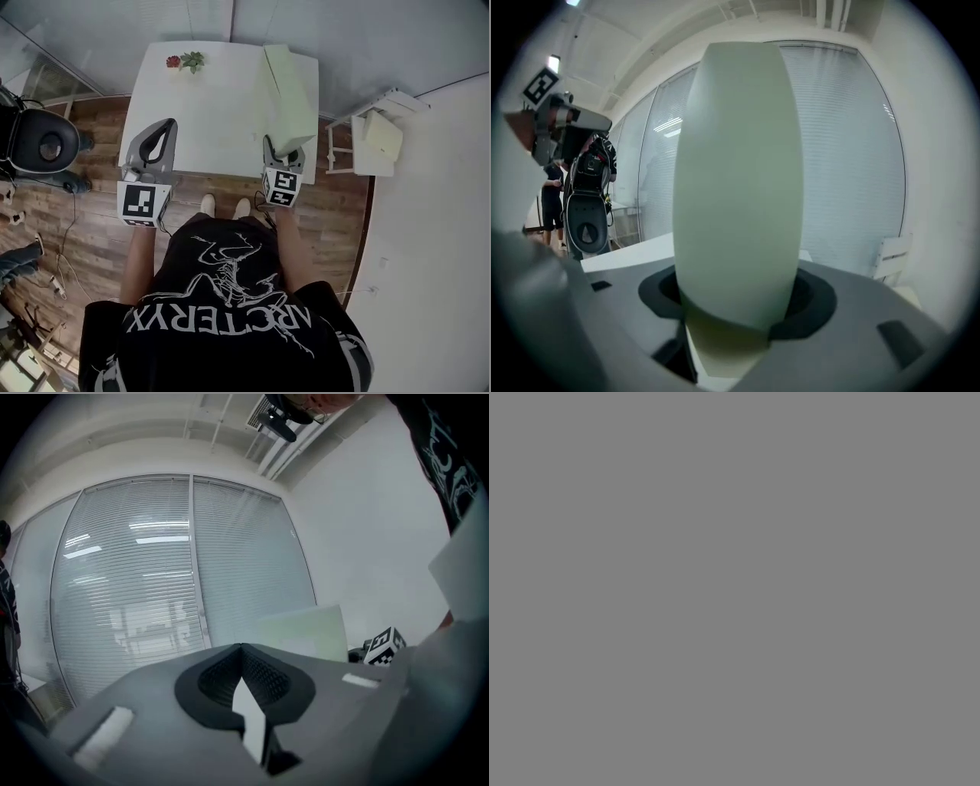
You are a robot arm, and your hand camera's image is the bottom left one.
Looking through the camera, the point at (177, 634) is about 52.5 centimeters away.
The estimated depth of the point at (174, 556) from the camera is 58.6 centimeters.
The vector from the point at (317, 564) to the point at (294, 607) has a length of 63.4 centimeters.
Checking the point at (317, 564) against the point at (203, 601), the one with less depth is the point at (203, 601).
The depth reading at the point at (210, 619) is 62.0 centimeters.
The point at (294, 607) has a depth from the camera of 93.2 centimeters.
